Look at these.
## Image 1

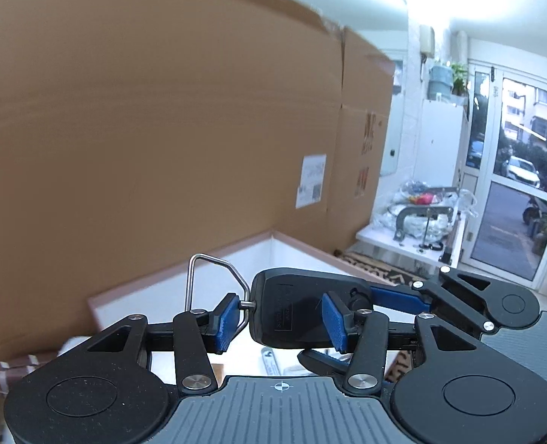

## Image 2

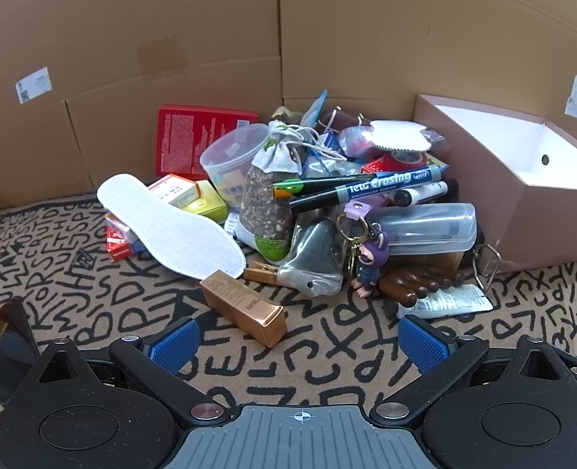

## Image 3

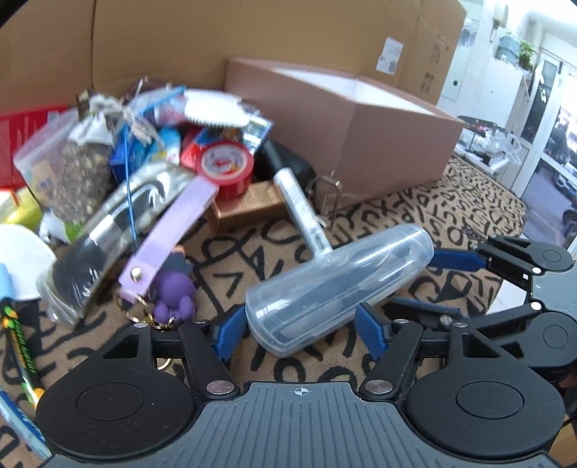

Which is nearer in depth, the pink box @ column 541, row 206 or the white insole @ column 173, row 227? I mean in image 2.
The pink box.

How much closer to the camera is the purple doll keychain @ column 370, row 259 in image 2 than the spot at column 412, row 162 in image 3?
6 cm.

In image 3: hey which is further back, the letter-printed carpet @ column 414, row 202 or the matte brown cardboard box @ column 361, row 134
The letter-printed carpet.

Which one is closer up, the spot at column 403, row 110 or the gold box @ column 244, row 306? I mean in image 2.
The gold box @ column 244, row 306.

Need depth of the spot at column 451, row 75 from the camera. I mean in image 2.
Approximately 40 cm.

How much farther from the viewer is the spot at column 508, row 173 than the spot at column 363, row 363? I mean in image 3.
Approximately 167 cm.

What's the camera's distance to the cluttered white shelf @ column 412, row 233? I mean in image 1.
Approximately 74 cm.

